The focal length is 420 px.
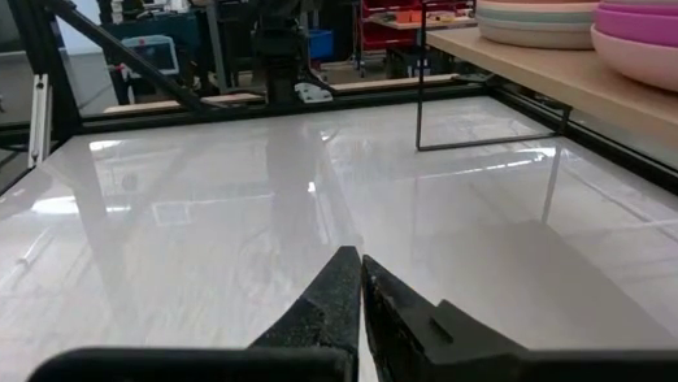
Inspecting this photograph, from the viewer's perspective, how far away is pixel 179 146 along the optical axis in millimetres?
601

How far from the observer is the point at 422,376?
6.0 cm

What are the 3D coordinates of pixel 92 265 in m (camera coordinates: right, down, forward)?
(-0.219, 0.067, 0.359)

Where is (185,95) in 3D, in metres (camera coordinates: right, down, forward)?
(-0.252, -0.156, 0.670)

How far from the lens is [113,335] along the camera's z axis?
28.7cm

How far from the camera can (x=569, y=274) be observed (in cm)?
33.1

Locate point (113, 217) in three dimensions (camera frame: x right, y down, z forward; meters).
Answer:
(-0.239, 0.028, 0.430)

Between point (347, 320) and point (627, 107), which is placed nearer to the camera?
point (347, 320)

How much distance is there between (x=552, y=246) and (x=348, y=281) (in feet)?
1.095

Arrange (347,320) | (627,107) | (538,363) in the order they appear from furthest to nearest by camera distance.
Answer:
(627,107)
(347,320)
(538,363)

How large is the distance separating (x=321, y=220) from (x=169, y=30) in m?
2.546

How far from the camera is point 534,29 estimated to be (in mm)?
347

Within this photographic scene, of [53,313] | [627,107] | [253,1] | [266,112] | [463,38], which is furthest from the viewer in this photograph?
[266,112]

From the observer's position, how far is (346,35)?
413.5 centimetres

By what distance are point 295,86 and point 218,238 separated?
0.392 meters

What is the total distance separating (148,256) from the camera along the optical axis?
368mm

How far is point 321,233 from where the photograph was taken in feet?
1.288

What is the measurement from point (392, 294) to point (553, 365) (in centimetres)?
4.4

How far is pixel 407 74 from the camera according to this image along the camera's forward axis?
291.6 centimetres

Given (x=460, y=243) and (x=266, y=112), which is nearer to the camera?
(x=460, y=243)

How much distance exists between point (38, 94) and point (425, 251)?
61.1 centimetres

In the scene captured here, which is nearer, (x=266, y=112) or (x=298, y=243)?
(x=298, y=243)

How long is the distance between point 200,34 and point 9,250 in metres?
2.480
